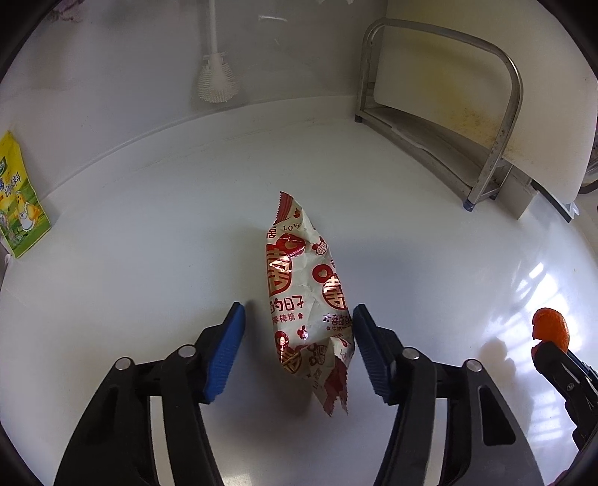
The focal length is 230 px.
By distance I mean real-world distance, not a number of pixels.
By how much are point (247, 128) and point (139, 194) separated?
15.5cm

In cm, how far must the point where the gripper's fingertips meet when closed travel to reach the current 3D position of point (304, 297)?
2.0

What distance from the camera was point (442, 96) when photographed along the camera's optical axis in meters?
0.163

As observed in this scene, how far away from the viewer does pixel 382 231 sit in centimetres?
16.7

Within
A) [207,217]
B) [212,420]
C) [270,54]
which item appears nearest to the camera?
[212,420]

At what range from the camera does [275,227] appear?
132 mm

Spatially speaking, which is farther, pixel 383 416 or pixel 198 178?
pixel 198 178

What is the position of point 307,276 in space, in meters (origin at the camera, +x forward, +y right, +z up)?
(0.122, 0.004, -0.014)

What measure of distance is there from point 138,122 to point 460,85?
1.156ft

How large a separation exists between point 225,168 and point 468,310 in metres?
0.252

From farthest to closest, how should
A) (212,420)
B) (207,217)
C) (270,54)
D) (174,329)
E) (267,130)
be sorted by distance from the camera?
(267,130)
(270,54)
(207,217)
(174,329)
(212,420)

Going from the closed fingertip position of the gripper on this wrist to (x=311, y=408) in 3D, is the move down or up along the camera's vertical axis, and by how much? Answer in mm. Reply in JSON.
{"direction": "down", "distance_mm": 44}

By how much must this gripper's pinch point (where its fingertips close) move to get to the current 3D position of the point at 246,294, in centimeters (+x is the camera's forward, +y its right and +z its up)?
(0.5, -3.2, 0.8)

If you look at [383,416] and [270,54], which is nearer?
[383,416]

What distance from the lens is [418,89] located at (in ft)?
0.613

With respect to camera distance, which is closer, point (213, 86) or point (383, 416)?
point (383, 416)

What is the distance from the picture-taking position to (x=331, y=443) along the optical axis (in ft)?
0.274

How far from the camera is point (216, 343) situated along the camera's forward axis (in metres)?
0.081

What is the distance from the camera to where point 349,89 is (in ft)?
0.885

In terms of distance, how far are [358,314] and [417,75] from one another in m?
0.261

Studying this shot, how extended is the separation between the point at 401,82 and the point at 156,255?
1.040 feet

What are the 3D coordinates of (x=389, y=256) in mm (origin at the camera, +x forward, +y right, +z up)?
(153, 64, -4)

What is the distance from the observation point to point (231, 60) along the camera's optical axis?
18.7cm

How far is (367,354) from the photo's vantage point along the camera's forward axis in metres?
0.090

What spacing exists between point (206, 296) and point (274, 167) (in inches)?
5.68

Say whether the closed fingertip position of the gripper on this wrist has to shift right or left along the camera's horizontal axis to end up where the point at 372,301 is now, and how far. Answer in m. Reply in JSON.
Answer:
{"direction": "right", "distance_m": 0.045}

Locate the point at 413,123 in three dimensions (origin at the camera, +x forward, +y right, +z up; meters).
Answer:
(0.237, 0.149, 0.166)
